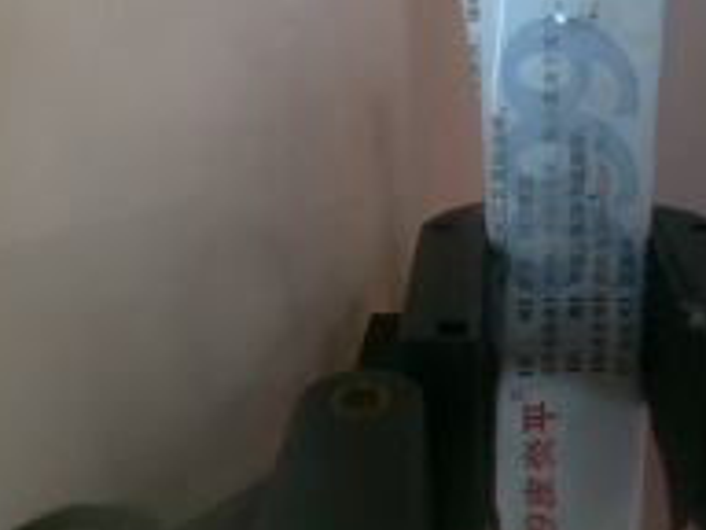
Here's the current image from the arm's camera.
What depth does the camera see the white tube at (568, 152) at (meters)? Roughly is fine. 0.09 m
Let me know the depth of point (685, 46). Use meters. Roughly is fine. 0.11 m
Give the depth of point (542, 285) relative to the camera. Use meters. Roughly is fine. 0.09 m
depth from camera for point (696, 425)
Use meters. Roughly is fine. 0.08 m
